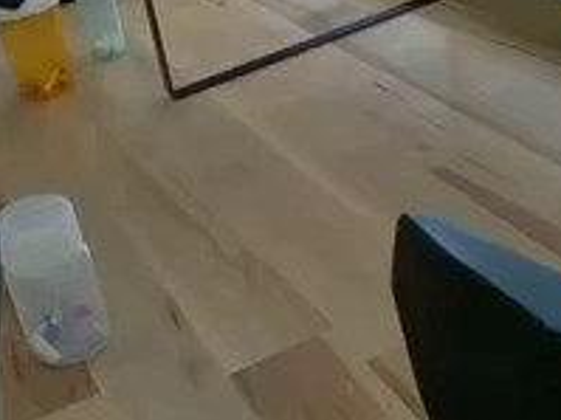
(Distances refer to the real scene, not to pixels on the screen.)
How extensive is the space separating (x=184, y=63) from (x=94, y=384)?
11.16 inches

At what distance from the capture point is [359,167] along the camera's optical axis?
1.457ft

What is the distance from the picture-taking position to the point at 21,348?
36.6cm

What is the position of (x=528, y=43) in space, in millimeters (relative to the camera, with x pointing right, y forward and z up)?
(134, 523, 93)

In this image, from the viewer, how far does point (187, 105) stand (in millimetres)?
527

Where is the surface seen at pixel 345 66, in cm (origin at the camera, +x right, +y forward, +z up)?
(3.6, 53.6, 8.4)

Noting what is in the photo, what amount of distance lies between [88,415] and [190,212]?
0.417ft

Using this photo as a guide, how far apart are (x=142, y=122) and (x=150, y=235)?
0.118 meters

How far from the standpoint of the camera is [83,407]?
13.14 inches

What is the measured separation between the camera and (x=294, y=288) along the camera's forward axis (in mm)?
376

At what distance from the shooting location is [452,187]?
42.0 cm

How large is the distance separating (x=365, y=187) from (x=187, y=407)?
0.147 metres

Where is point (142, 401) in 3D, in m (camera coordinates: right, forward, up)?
(-0.051, 0.333, -0.068)

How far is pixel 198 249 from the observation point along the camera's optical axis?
1.334ft

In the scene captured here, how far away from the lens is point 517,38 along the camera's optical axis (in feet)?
1.748

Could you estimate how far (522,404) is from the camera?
86 mm

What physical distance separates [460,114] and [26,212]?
9.18 inches

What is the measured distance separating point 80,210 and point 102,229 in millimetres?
25
